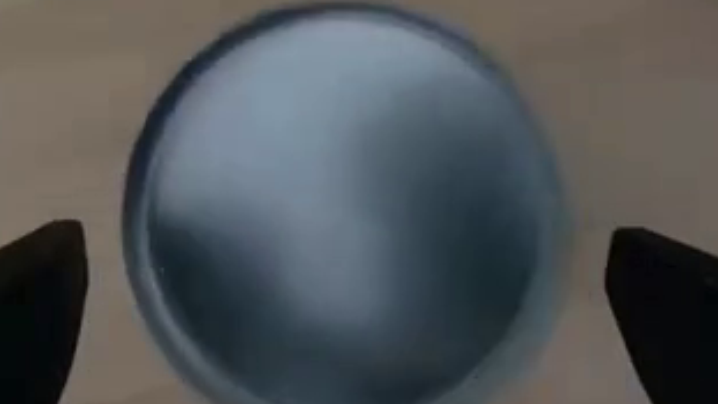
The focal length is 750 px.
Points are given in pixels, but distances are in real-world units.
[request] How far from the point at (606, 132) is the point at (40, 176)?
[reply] 15.8 centimetres.
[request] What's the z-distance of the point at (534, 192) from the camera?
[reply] 10.5 centimetres.
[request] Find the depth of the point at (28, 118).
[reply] 21.3 centimetres.
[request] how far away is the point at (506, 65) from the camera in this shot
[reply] 19.6 centimetres.
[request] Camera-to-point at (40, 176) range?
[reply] 21.3 centimetres.
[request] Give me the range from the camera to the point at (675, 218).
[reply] 19.1 centimetres.
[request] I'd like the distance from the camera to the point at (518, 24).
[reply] 19.5 centimetres.
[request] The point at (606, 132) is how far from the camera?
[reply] 19.3 centimetres.
